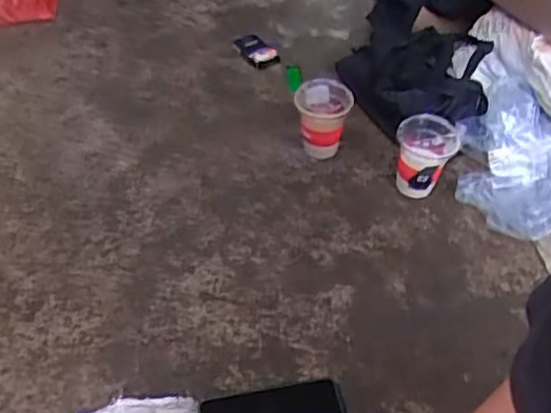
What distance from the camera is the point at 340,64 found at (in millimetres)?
1343

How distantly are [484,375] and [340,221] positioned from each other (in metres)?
0.32

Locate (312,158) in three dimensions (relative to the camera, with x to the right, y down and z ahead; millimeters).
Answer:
(64, -83, 1150)

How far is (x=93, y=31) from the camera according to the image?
51.49 inches

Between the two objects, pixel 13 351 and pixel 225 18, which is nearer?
pixel 13 351

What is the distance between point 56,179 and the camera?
1.07 meters

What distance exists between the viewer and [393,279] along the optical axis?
3.139 ft

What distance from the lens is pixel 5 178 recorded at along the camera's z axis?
1.06m

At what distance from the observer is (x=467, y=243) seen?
1.01 metres

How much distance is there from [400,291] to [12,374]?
1.741 feet

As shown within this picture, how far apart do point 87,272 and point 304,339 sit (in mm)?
329

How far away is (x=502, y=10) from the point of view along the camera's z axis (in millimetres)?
1274

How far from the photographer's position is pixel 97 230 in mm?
1008

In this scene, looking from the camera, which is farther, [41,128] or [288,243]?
[41,128]

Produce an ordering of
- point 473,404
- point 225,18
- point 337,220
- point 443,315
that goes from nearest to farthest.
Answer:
point 473,404 → point 443,315 → point 337,220 → point 225,18

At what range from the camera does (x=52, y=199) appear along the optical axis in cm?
103.1

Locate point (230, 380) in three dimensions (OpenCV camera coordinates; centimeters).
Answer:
(-5.7, 21.9, 83.2)

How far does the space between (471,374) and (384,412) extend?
0.395ft

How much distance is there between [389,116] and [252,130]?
270mm

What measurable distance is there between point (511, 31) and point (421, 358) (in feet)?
2.27

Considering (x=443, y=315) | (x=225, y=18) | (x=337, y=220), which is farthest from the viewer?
(x=225, y=18)

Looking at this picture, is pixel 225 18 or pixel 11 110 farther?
pixel 225 18

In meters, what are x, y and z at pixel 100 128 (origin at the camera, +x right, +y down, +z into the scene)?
(-0.304, -0.137, 1.161)
